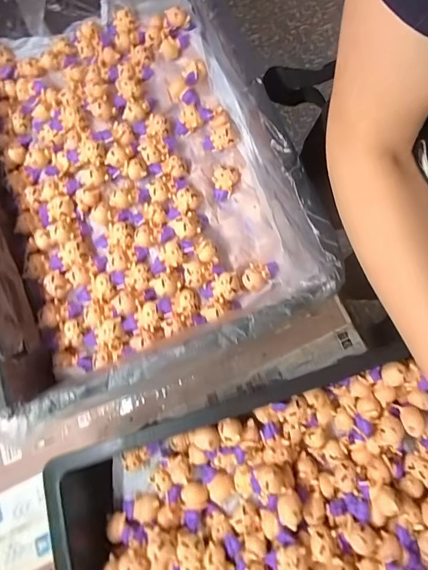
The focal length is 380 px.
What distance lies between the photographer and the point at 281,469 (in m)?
0.46

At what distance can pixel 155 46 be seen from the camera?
49.6 cm

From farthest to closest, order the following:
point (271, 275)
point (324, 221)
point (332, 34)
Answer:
point (332, 34) > point (271, 275) > point (324, 221)

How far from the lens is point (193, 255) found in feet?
1.49

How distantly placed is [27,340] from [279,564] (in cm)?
35.6

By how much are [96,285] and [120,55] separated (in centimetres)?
32.6

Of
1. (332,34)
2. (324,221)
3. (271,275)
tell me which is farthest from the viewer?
(332,34)

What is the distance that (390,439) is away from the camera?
1.473ft

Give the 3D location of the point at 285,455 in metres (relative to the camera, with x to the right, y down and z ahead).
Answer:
(0.083, 0.182, 0.465)

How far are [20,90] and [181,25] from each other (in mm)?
241

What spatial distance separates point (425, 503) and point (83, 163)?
1.845 ft

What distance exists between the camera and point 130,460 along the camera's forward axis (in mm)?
509

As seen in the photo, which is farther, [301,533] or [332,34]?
[332,34]

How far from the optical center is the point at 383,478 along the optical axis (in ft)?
1.47

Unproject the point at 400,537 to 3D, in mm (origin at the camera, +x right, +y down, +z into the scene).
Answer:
(200, 259, 450)

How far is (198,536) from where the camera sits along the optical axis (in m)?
0.48

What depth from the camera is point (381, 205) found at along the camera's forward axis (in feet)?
0.79

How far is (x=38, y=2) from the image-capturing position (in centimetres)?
45.6

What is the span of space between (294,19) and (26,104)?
4.508 feet

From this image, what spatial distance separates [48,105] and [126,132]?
4.80 inches

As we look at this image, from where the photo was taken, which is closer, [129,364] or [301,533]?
[129,364]

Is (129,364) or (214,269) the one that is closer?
(129,364)

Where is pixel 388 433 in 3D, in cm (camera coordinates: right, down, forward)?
(19.6, 15.7, 45.0)
